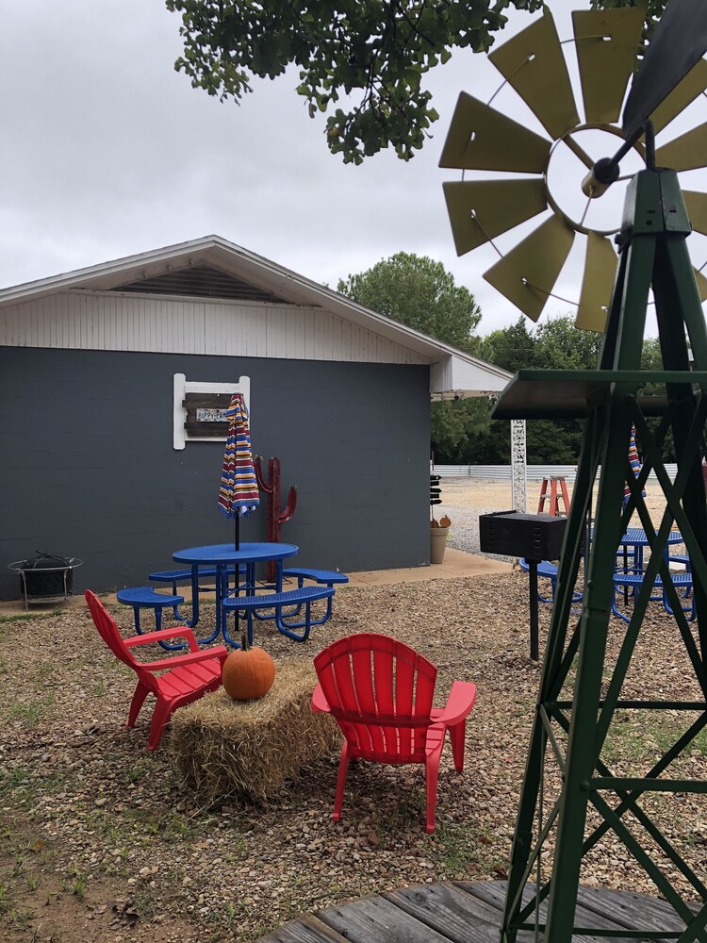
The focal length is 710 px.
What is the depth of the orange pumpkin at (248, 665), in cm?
372.5
